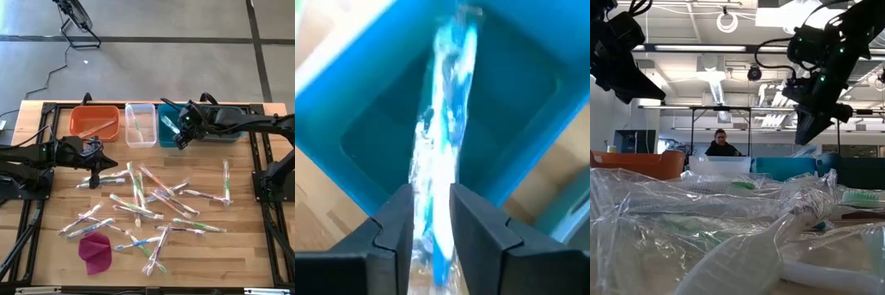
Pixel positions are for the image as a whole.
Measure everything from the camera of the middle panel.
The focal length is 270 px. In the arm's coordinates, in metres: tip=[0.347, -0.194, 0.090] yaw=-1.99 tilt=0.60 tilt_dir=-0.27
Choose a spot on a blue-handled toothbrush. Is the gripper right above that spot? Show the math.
Blue-handled toothbrush: at (445, 139)
Where the gripper would land: (436, 196)
Offset right in the picture ≈ 0.005 m
Offset up in the picture ≈ 0.032 m
Picture right, in the arm's axes = (cos(yaw), sin(yaw)) = (cos(-1.99), sin(-1.99)) = (-0.407, -0.913)
Picture up, in the arm's axes = (-sin(yaw), cos(yaw)) = (0.913, -0.407)
Move = offset right × picture right + offset up × picture up = 0.005 × (-0.407, -0.913) + 0.032 × (0.913, -0.407) = (0.027, -0.018) m
Target = tip + move = (0.347, -0.194) + (0.027, -0.018) = (0.374, -0.212) m
Length of the move = √(0.027² + (-0.018)²) = 0.032 m
Lined up (within 0.02 m)? 0.032 ≥ 0.02, so no
